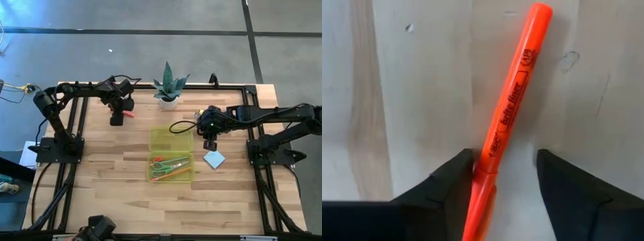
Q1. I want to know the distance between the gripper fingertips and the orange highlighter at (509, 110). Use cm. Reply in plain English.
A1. Around 3.1 centimetres, I'd say.

